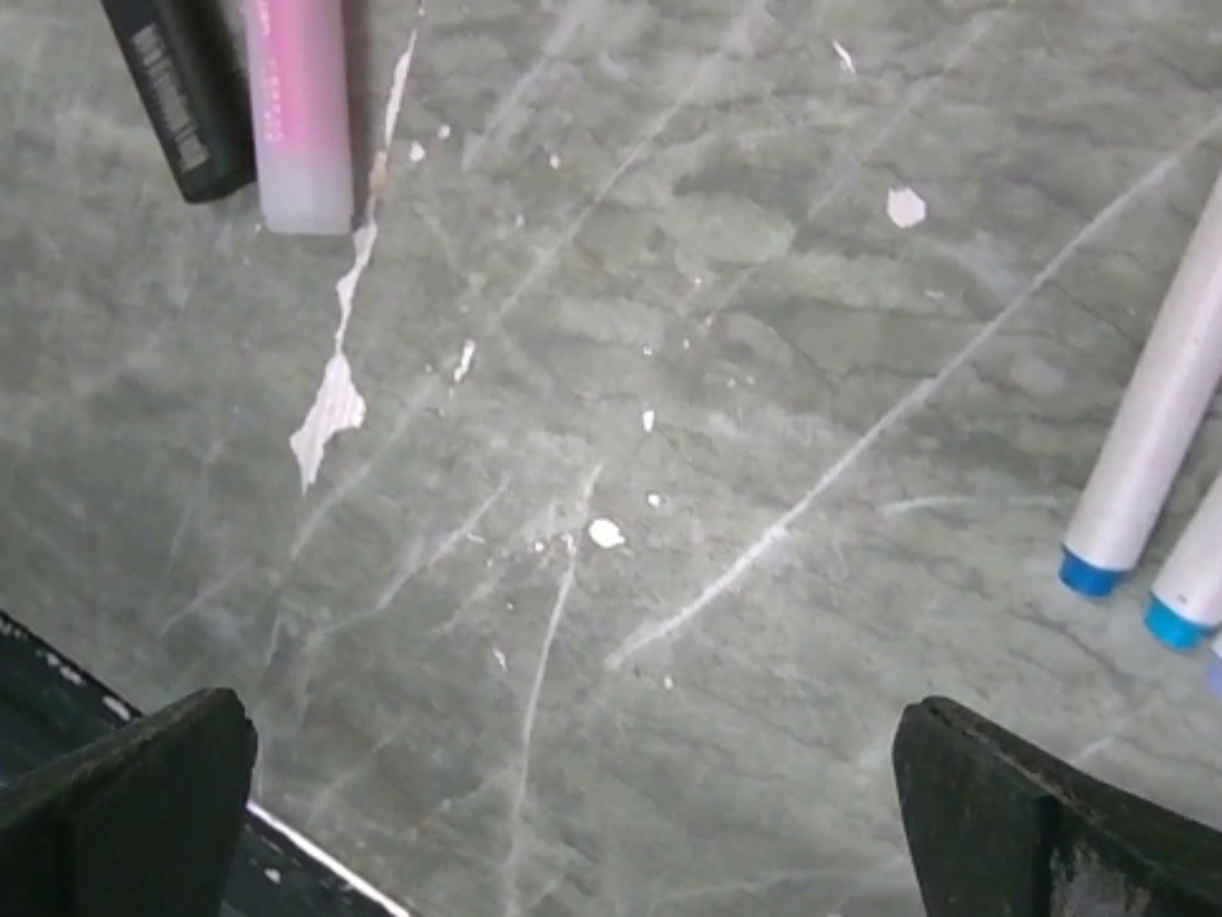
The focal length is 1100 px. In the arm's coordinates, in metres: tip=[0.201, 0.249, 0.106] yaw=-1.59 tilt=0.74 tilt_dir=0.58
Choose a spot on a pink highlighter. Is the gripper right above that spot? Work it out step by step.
Pink highlighter: pixel (309, 82)
Where the gripper would land: (804, 556)
Offset right in the picture ~ -0.112 m
Offset up in the picture ~ 0.098 m
Picture right, in the arm's axes = (cos(yaw), sin(yaw)) = (cos(-1.59), sin(-1.59)) = (-0.019, -1.000)
Picture up, in the arm's axes = (-sin(yaw), cos(yaw)) = (1.000, -0.019)
Move = offset right * picture right + offset up * picture up = -0.112 * (-0.019, -1.000) + 0.098 * (1.000, -0.019) = (0.100, 0.110) m
Goal = tip + move = (0.201, 0.249) + (0.100, 0.110) = (0.301, 0.359) m
Length of the move = sqrt(0.100**2 + 0.110**2) = 0.149 m
Lined up (within 0.02 m)? 0.149 >= 0.02, so no
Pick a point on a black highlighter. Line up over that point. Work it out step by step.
Black highlighter: pixel (190, 119)
Where the gripper would land: (804, 556)
Offset right in the picture ~ -0.150 m
Offset up in the picture ~ 0.092 m
Picture right, in the arm's axes = (cos(yaw), sin(yaw)) = (cos(-1.59), sin(-1.59)) = (-0.019, -1.000)
Picture up, in the arm's axes = (-sin(yaw), cos(yaw)) = (1.000, -0.019)
Move = offset right * picture right + offset up * picture up = -0.150 * (-0.019, -1.000) + 0.092 * (1.000, -0.019) = (0.095, 0.148) m
Goal = tip + move = (0.201, 0.249) + (0.095, 0.148) = (0.296, 0.397) m
Length of the move = sqrt(0.095**2 + 0.148**2) = 0.176 m
Lined up to begin with (within 0.02 m)? 0.176 >= 0.02, so no
